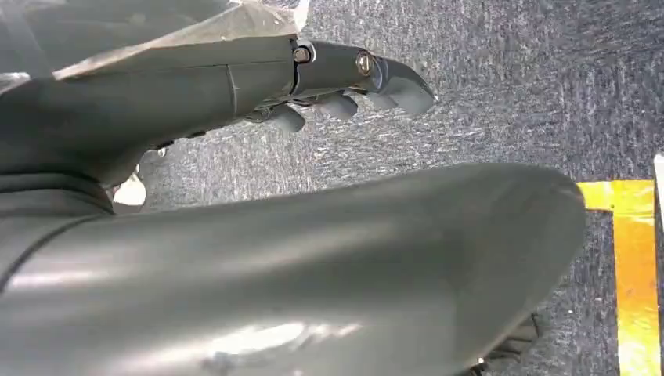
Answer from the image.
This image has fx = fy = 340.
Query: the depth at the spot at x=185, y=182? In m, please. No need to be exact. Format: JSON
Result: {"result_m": 1.07}
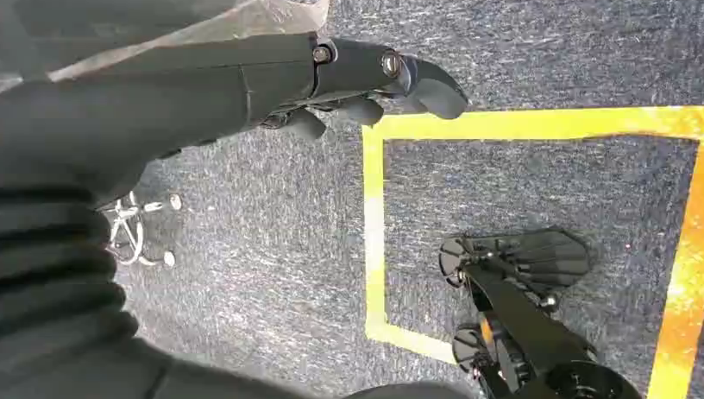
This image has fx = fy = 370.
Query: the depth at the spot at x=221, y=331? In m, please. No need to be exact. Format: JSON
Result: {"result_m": 1.06}
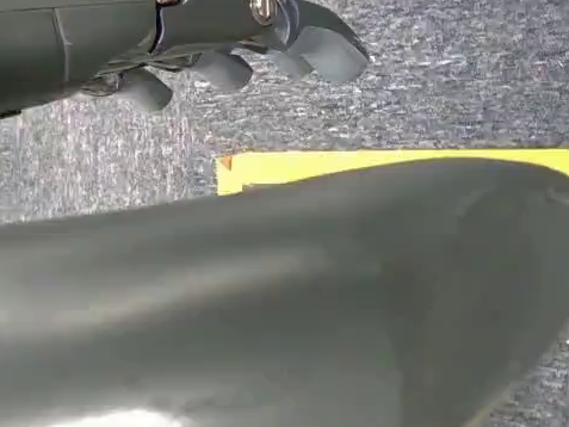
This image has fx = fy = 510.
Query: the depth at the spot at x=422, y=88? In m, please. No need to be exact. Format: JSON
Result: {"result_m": 0.59}
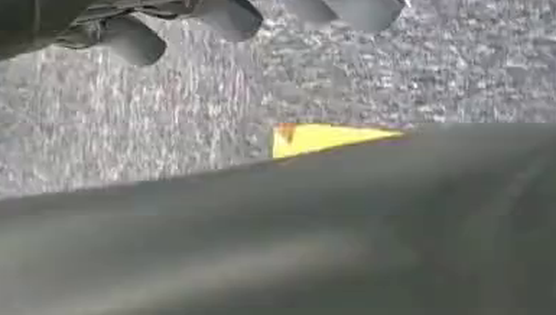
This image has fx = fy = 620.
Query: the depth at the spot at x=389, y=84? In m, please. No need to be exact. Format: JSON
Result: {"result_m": 0.65}
